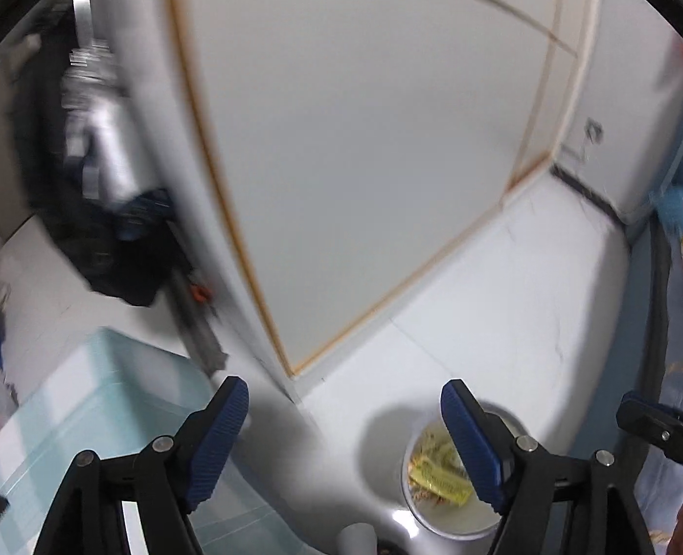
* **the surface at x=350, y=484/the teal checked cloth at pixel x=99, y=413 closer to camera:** the teal checked cloth at pixel x=99, y=413
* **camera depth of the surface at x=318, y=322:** 49 cm
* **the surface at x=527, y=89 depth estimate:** 51 cm
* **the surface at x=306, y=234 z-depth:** 34 cm
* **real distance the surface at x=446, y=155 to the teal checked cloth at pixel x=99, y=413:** 57 cm
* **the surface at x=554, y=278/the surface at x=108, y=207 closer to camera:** the surface at x=108, y=207
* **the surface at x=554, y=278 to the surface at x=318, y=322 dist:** 81 cm
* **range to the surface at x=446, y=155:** 45 cm
